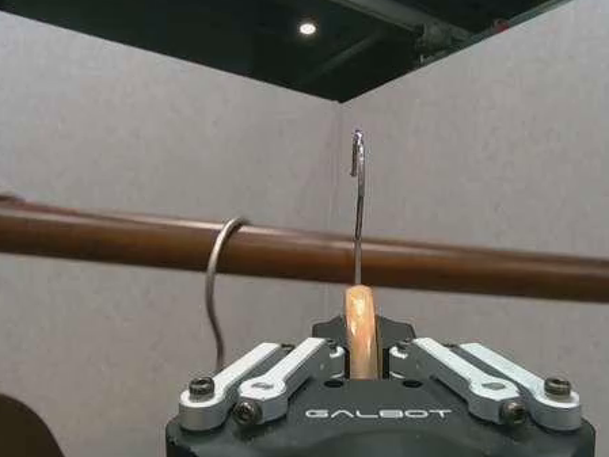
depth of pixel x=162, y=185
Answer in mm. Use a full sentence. The estimated depth of pixel x=162, y=185 from the camera is 2120 mm.
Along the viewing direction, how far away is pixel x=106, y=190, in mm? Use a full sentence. In this image, the depth of pixel x=106, y=190 is roughly 2026 mm.
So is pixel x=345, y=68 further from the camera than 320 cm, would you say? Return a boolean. true
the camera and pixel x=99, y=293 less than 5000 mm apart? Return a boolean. true
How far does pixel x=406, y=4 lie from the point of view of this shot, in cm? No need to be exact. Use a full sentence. The camera sees pixel x=406, y=4 at a depth of 449 cm.
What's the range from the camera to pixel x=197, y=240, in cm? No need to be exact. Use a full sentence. The camera sees pixel x=197, y=240 at a depth of 23 cm.
